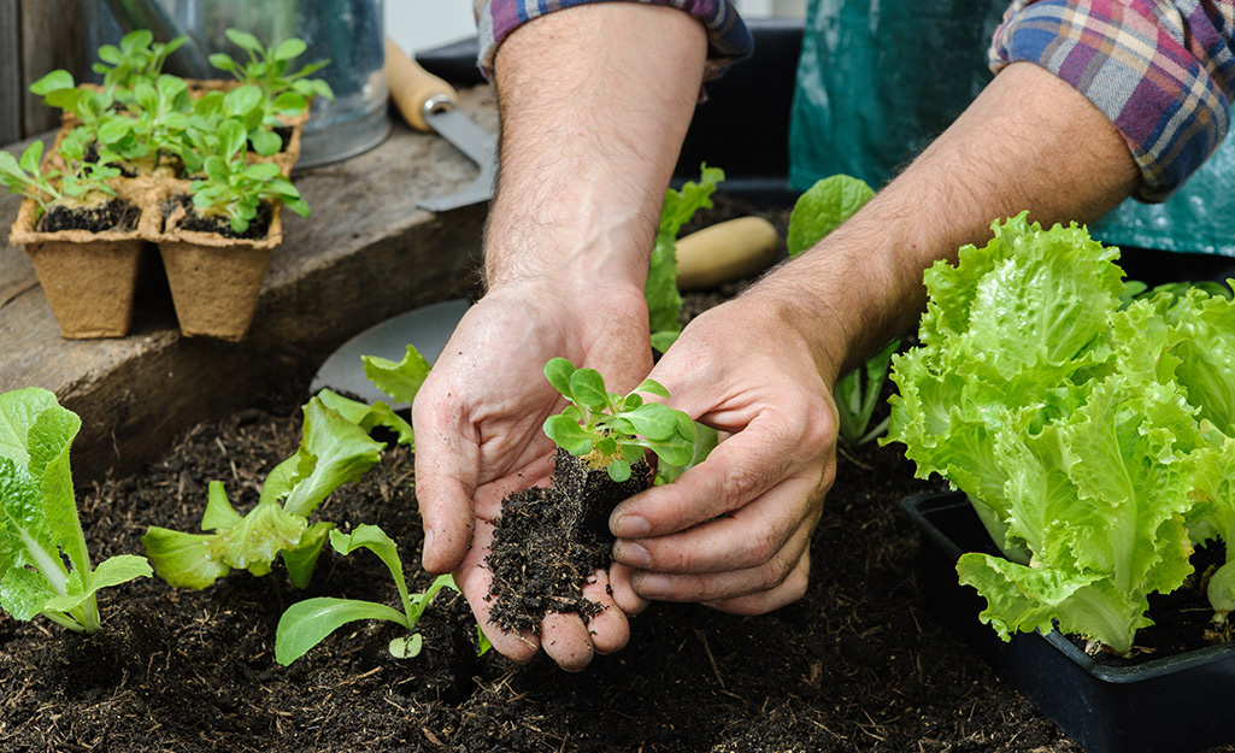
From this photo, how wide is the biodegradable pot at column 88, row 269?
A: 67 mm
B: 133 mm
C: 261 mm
A: 67 mm
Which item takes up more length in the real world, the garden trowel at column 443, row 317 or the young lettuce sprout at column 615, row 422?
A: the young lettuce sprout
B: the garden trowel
B: the garden trowel
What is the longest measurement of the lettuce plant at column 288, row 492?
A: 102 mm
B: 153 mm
B: 153 mm
